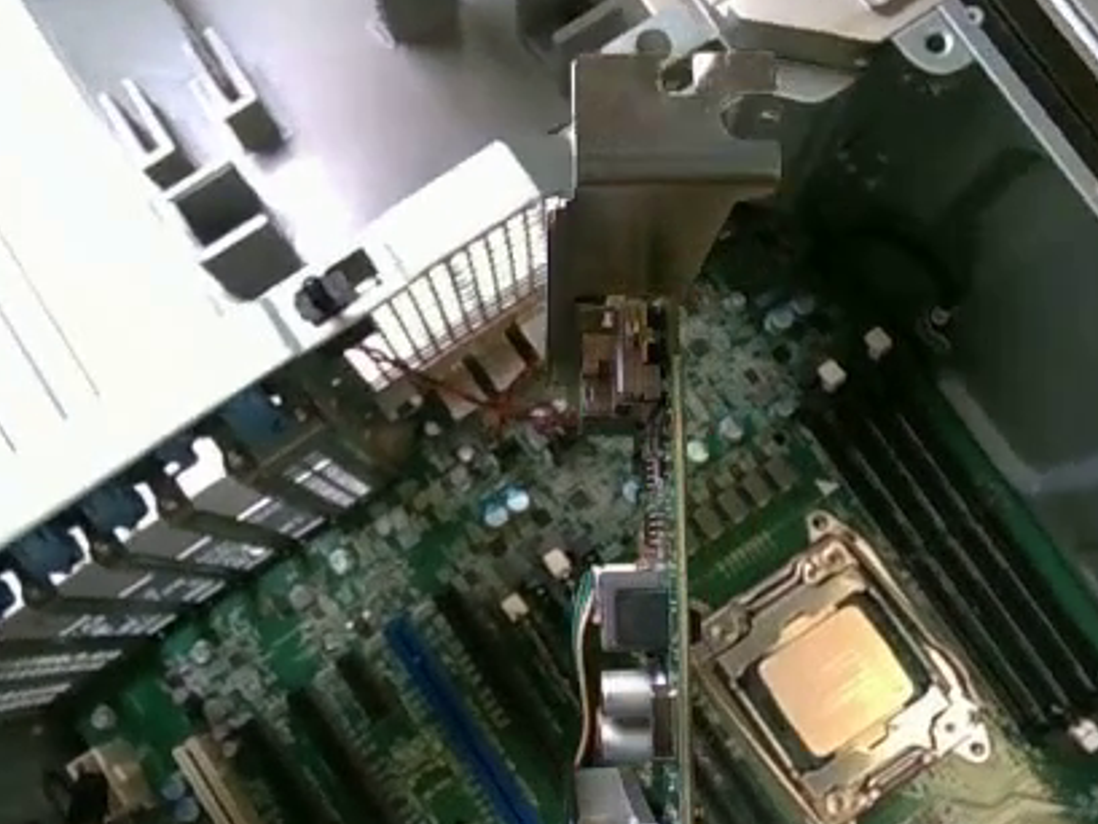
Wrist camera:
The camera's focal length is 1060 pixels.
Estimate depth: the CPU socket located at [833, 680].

Close to 359 millimetres.

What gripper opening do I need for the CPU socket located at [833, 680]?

My estimate is 75 millimetres.

